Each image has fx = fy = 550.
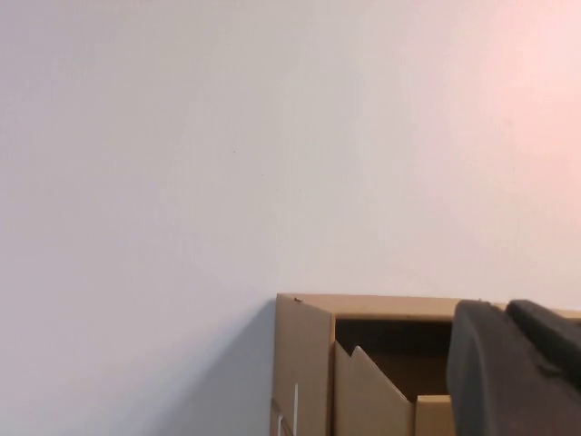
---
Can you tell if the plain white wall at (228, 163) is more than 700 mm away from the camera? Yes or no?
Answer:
no
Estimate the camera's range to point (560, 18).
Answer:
470 mm
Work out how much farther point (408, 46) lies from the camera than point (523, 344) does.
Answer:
352 mm
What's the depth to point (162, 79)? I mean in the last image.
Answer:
414 mm
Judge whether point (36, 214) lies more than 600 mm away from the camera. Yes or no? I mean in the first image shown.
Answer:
no
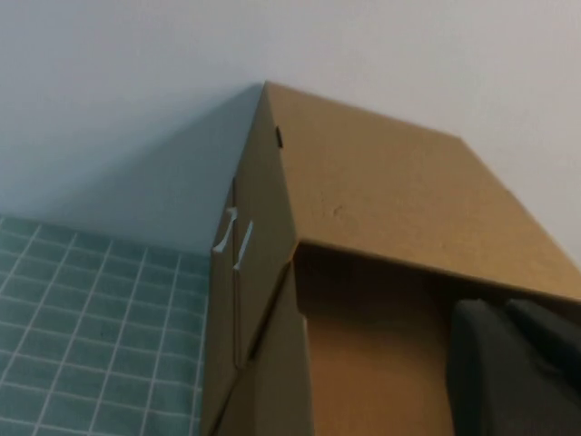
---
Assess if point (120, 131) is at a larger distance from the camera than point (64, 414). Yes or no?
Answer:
yes
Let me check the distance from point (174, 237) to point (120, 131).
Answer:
173 mm
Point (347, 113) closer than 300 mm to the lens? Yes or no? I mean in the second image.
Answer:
no
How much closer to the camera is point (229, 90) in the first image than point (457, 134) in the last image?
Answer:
283 mm
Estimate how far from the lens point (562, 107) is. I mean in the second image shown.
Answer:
684 mm
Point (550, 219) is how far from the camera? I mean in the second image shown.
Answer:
791 mm
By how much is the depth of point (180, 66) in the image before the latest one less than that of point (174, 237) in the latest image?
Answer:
363 mm
